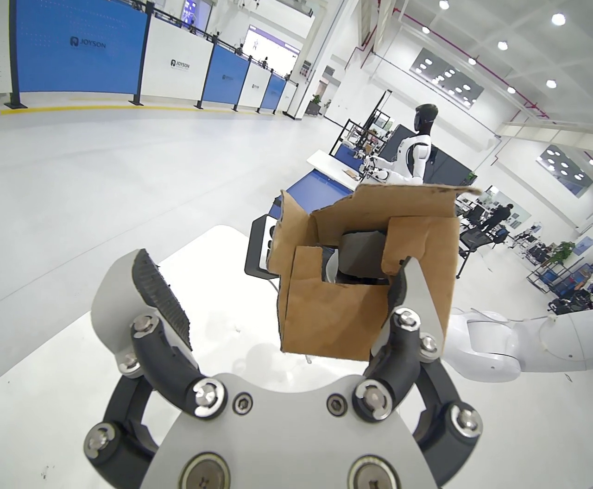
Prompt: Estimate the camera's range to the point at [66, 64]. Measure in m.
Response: 2.01 metres.

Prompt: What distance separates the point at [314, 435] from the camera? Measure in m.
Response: 0.05 metres.

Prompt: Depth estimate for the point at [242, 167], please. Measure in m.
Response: 2.88 metres.

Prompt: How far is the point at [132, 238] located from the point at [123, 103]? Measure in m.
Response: 2.59 metres.

